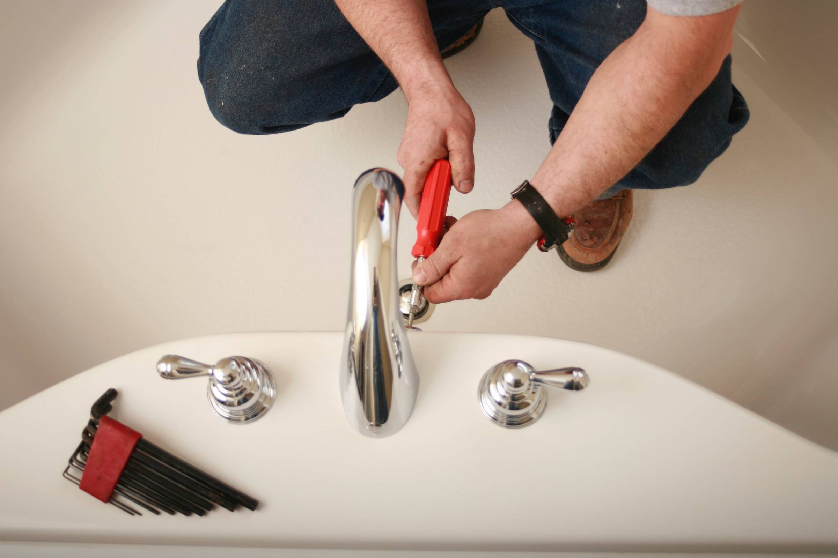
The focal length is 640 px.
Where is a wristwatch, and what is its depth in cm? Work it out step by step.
Pixel: (544, 217)
Edges: (520, 185), (562, 243)
Apparent size = √((562 − 520)² + (243 − 185)²) = 72 px
Actual size ≈ 6.6 cm
Depth = focal length × actual size ÷ apparent size = 640 × 6.6 ÷ 72 = 58.7 cm
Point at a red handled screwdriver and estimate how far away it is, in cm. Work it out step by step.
Pixel: (431, 221)
Edges: (409, 327), (442, 159)
Apparent size = √((442 − 409)² + (327 − 159)²) = 171 px
Actual size ≈ 15.3 cm
Depth = focal length × actual size ÷ apparent size = 640 × 15.3 ÷ 171 = 57.3 cm
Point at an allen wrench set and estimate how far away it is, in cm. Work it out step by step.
Pixel: (143, 471)
Edges: (80, 443), (254, 508)
Apparent size = √((254 − 80)² + (508 − 443)²) = 186 px
Actual size ≈ 12.7 cm
Depth = focal length × actual size ÷ apparent size = 640 × 12.7 ÷ 186 = 43.7 cm
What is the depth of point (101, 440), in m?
0.440
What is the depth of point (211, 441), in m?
0.455
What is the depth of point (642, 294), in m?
0.877
